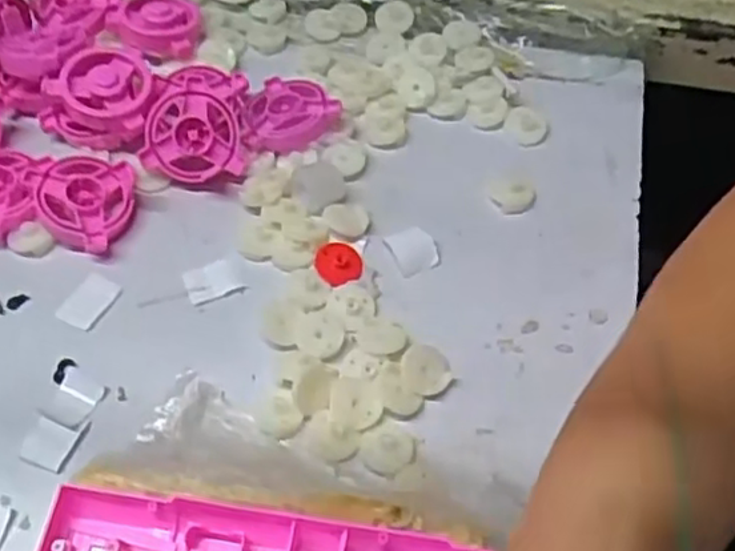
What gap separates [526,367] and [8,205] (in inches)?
10.66

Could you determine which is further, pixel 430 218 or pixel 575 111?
pixel 575 111

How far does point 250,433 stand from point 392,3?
0.284 metres

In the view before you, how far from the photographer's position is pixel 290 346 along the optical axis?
0.380 metres

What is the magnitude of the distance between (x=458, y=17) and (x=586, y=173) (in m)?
0.130

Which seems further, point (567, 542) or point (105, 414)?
point (105, 414)

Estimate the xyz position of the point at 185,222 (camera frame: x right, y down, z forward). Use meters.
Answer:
(-0.095, -0.028, 0.424)

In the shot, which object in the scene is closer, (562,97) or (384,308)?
(384,308)

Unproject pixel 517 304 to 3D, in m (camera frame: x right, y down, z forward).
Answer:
(0.072, 0.014, 0.398)

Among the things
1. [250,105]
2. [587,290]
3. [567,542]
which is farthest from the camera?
[250,105]

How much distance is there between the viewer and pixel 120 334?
0.386m

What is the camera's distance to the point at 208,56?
0.484 metres

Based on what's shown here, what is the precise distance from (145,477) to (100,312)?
4.36 inches

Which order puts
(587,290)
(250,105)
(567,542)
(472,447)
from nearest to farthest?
1. (567,542)
2. (472,447)
3. (587,290)
4. (250,105)

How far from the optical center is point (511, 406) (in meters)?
0.372

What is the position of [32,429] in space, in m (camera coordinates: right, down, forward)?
(-0.149, 0.068, 0.358)

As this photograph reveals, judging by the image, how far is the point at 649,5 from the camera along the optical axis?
49.7 centimetres

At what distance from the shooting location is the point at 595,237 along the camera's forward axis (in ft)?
1.382

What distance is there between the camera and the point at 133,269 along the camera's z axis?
0.405m

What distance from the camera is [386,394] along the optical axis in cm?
36.7

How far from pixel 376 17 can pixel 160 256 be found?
0.686 ft

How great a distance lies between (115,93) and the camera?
42.9 cm

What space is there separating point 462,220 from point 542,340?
0.078 metres
